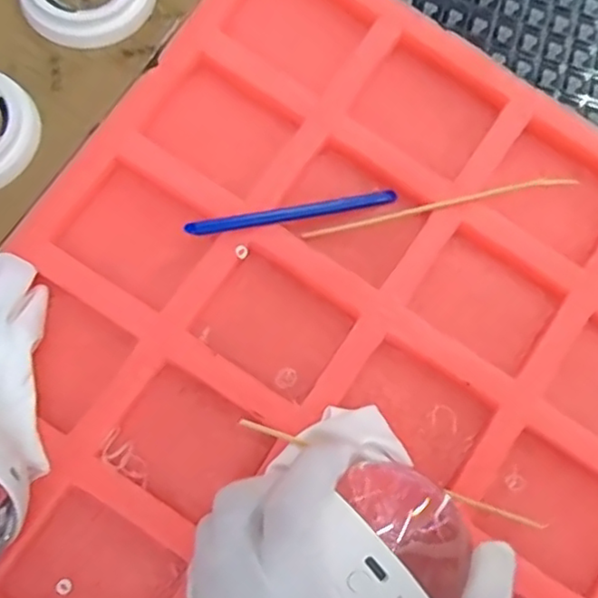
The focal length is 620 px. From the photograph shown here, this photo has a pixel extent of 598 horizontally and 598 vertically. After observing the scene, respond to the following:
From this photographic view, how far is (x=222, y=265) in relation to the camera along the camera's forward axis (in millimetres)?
309

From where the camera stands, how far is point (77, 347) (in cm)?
29.2

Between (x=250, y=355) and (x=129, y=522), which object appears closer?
(x=129, y=522)

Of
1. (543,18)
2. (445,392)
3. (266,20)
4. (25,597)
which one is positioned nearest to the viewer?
(25,597)

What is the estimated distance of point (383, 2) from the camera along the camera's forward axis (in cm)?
34.3

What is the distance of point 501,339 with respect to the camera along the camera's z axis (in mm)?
309

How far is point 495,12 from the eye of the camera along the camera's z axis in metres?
0.389

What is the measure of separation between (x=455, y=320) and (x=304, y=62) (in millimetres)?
152

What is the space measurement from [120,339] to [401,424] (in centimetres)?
13.8

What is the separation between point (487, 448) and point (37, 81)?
0.303 meters

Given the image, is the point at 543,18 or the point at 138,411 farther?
the point at 543,18

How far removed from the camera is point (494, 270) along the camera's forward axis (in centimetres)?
32.4

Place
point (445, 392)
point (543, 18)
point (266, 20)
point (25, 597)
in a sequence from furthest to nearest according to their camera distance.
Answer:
point (543, 18)
point (266, 20)
point (445, 392)
point (25, 597)

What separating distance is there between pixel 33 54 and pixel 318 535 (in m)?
0.304

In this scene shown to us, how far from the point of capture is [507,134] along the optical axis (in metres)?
0.331

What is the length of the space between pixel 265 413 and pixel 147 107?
163 mm

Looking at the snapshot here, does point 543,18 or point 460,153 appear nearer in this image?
point 460,153

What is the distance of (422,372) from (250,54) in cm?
18.2

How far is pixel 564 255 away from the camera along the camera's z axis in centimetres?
31.8

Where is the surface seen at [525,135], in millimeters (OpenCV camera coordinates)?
(119, -83, 340)

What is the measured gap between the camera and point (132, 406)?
0.922ft

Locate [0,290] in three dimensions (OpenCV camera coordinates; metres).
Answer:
(-0.136, -0.003, 0.286)

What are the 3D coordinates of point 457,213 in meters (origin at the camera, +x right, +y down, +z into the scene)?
(0.078, -0.041, 0.317)
